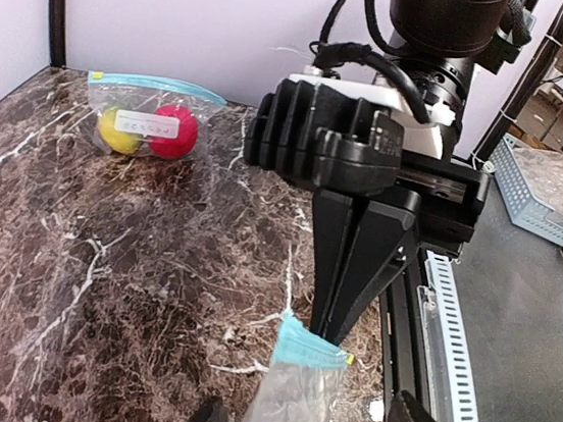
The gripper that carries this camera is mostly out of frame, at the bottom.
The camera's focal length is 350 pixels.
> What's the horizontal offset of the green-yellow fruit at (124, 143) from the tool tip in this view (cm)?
left by 24.1 cm
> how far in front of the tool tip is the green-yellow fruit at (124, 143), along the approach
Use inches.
14.3 in
